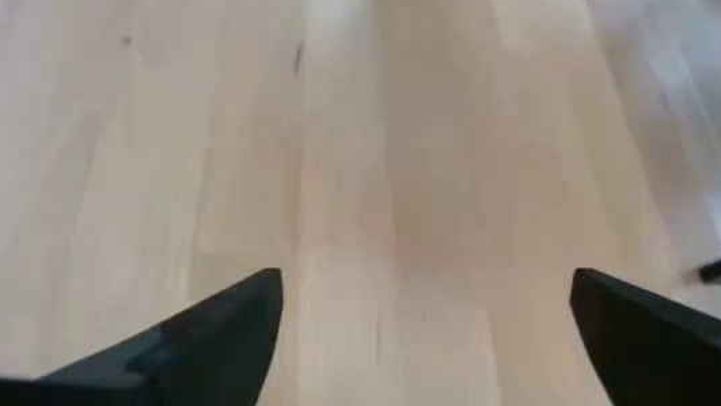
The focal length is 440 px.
range to pixel (671,386) - 7 centimetres.
range to pixel (697,95) - 35 centimetres.
range to pixel (310,262) - 21 centimetres.
range to pixel (162,83) - 23 centimetres.
